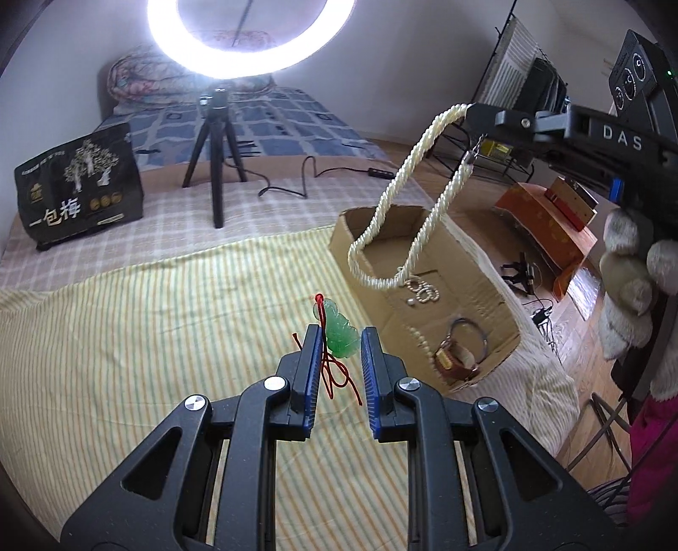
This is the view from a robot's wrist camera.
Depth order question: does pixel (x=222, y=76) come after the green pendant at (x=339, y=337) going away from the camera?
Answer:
Yep.
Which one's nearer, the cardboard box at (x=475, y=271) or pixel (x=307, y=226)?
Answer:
The cardboard box at (x=475, y=271).
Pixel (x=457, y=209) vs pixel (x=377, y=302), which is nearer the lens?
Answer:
Pixel (x=377, y=302).
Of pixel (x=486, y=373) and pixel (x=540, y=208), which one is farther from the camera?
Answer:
Pixel (x=540, y=208).
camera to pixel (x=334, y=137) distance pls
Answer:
Approximately 30.3 inches.
